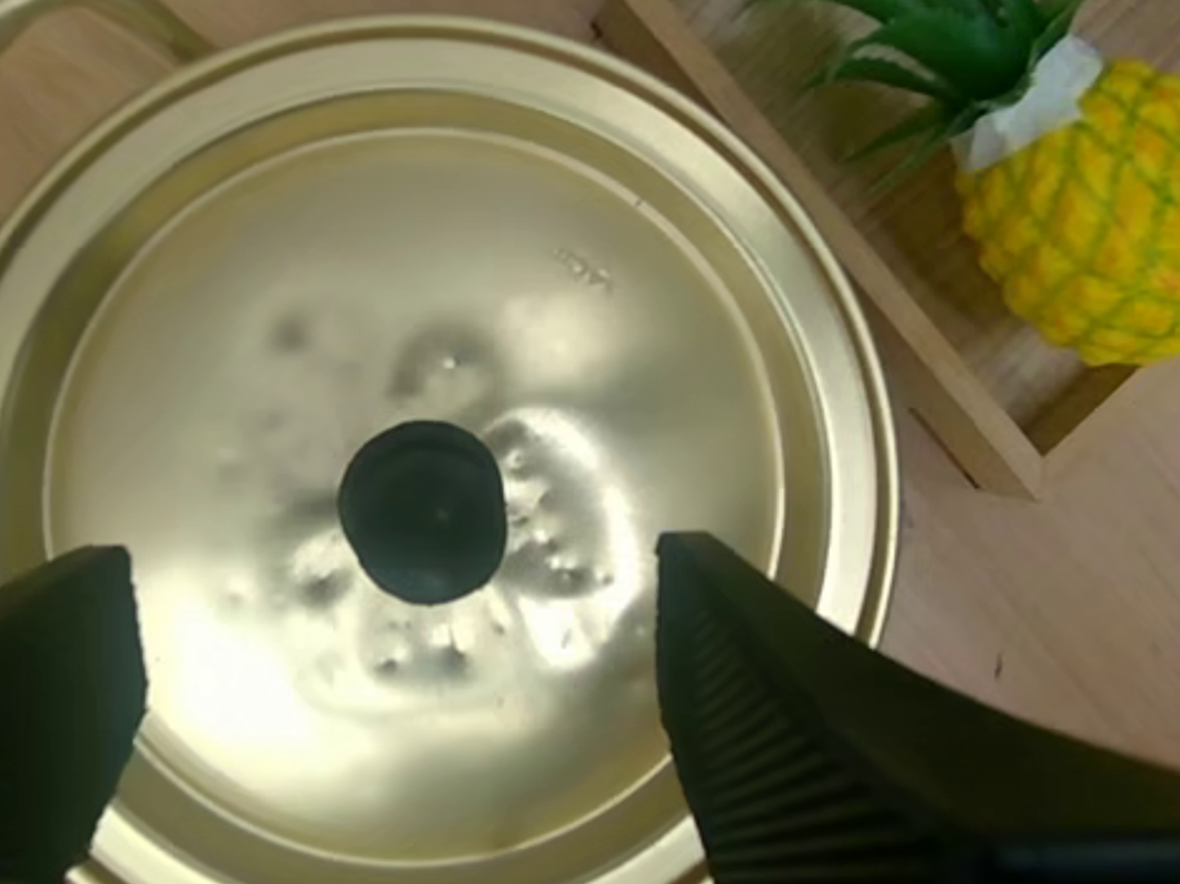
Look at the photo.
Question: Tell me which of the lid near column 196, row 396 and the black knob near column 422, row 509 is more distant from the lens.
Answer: the lid

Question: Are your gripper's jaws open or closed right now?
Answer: The gripper's jaws are open, with a wide gap between them.

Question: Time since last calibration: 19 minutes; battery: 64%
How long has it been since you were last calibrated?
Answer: It has been 19 minutes since the last calibration.

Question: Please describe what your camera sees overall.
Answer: A round, gold-coloured metal lid with a dark knob fills much of the view, with your black gripper jaws at the lower left and right. At the upper right, a toy-like pineapple with green leaves sits in a wooden tray. Everything rests on a light wood-like surface.

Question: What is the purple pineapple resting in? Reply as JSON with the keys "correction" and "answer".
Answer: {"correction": "The pineapple is yellow, not purple.", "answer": "a wooden tray or box"}

